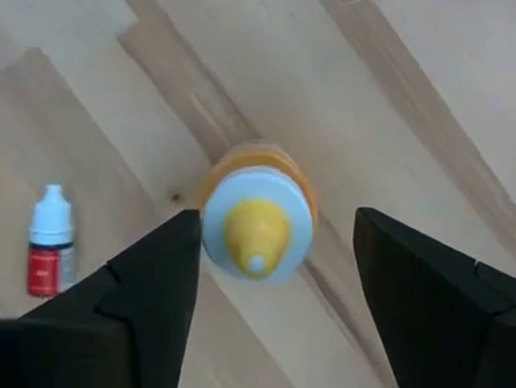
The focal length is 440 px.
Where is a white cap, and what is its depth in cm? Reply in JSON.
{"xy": [52, 211], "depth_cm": 19.0}
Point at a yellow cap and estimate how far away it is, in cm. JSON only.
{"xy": [258, 222], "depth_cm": 9.6}
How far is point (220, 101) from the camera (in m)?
0.198
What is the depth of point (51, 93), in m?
0.200
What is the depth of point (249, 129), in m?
0.198
